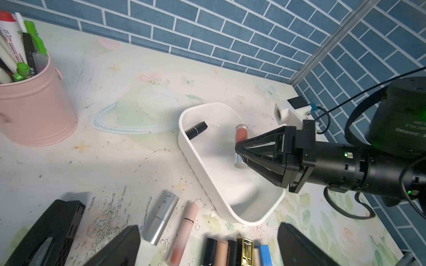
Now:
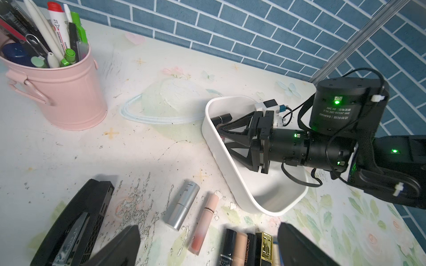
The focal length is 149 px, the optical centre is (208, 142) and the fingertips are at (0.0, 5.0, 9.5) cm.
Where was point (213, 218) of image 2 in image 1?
[193, 228]
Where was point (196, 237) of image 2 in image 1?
[175, 250]
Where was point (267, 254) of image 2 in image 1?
[247, 259]
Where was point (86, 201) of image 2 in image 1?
[50, 225]
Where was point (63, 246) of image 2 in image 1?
out of view
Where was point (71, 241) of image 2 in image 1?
out of view
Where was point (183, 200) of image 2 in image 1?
[161, 213]
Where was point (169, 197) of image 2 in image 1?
[147, 210]
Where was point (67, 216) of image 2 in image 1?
[28, 243]
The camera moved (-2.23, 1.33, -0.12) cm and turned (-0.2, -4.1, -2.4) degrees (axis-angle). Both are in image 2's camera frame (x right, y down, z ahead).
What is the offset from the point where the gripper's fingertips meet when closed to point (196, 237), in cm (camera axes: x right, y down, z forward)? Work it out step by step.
Match in image 1: (175, 250)
Lens distortion: small
With the camera's turn undone = (175, 250) rotated by (0.2, 4.1, 2.4) degrees = (182, 246)
Disparity in x = 182 - 196 = -14 px
Pixels from centre = 182 - 208 = -26 px
Depth = (focal length * move right - pixels from centre * move ahead) / disparity = (149 * (-2.23) - (-26) * (-0.12)) / (-14) = (-332.27 - 3.12) / (-14) = -335.39 / (-14) = 24.0 cm
Right of the camera ≈ -1.9 cm
Down from the camera ≈ 14.3 cm
Offset = (right, down, depth) - fingertips = (-1.9, 14.3, 24.0) - (0.0, 5.0, 9.5) = (-1.9, 9.3, 14.5) cm
Would closing now pinch that exact spot? no
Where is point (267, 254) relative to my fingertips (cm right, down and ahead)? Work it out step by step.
Match in image 1: (247, 259)
Lens distortion: small, but non-square pixels can throw off triangulation
Estimated depth ≈ 25.6 cm
Right of the camera ≈ 10.1 cm
Down from the camera ≈ 18.0 cm
Offset = (right, down, depth) - fingertips = (10.1, 18.0, 25.6) - (0.0, 5.0, 9.5) = (10.1, 13.0, 16.1) cm
Would closing now pinch that exact spot? no
